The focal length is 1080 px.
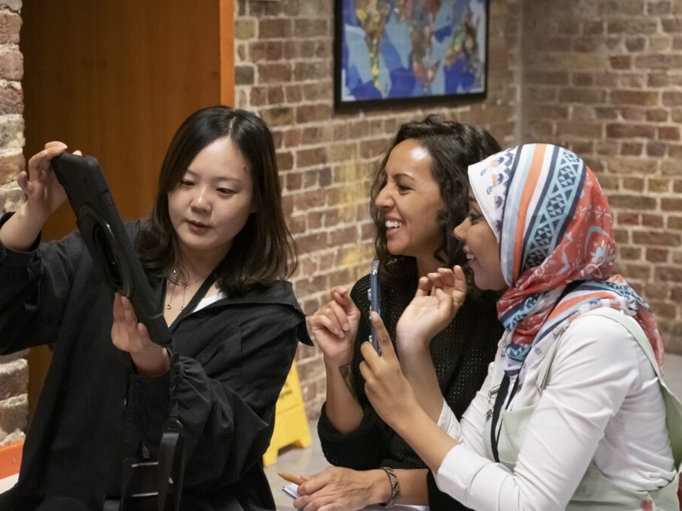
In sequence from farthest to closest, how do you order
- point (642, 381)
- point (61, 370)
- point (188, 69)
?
point (188, 69), point (61, 370), point (642, 381)

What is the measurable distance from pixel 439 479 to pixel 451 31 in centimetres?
429

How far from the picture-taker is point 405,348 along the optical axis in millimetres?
2109

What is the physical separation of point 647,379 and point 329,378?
0.75 metres

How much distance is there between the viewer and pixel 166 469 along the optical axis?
170cm

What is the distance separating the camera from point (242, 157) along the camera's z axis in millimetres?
2283

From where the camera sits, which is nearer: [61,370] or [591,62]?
[61,370]

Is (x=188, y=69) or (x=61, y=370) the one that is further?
(x=188, y=69)

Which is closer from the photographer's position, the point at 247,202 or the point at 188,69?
the point at 247,202

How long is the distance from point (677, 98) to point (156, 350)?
202 inches

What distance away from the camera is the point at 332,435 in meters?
2.41

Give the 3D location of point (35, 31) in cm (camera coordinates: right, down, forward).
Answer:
(-118, -87, 419)

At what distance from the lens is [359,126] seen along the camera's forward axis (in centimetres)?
525

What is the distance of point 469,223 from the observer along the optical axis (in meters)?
2.05

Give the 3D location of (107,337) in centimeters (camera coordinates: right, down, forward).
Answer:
(-47, 17, 219)

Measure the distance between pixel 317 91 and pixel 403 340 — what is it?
9.79 ft

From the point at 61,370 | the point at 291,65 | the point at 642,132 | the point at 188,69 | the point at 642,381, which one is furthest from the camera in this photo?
the point at 642,132

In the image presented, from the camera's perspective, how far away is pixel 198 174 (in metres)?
2.25

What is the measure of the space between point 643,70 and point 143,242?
471 cm

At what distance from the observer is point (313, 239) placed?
16.4ft

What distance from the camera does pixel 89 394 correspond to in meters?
2.17

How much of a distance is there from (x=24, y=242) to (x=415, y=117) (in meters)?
3.75

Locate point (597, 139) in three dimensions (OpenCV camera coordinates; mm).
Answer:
(1567, -708, 6567)
